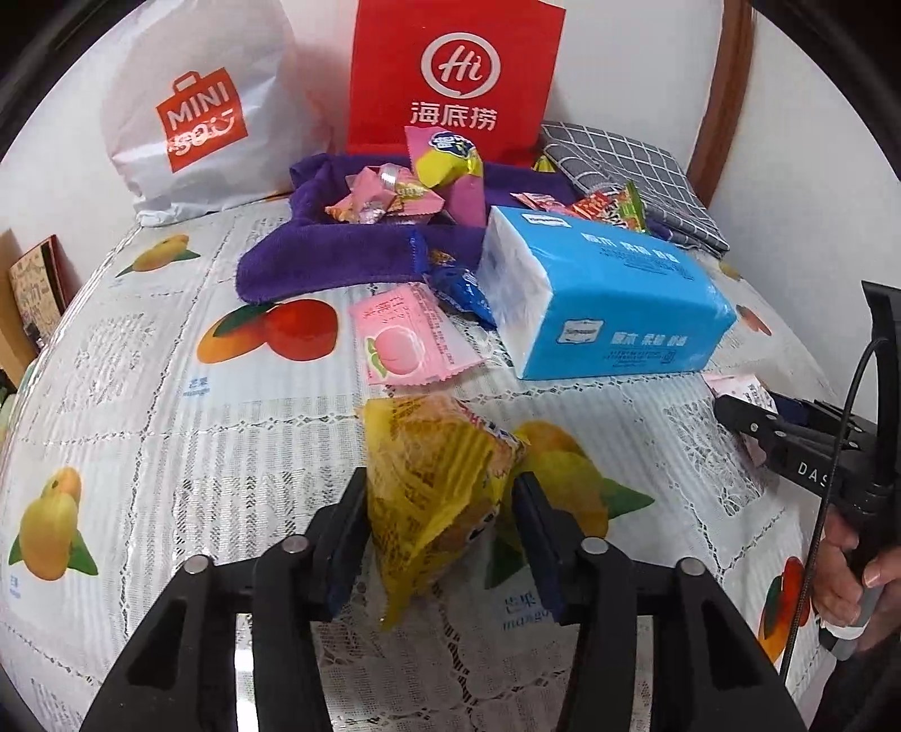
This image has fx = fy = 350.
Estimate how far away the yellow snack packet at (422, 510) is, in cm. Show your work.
Actual size ≈ 3.7 cm
Opposite edges: (368, 513), (499, 507)
Size in pixels = √((499 - 368)² + (513 - 507)²) = 131 px
Depth = focal length × actual size / size in pixels = 350 × 3.7 / 131 = 9.9 cm
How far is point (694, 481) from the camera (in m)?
0.142
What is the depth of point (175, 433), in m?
0.122
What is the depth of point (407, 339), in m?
0.152
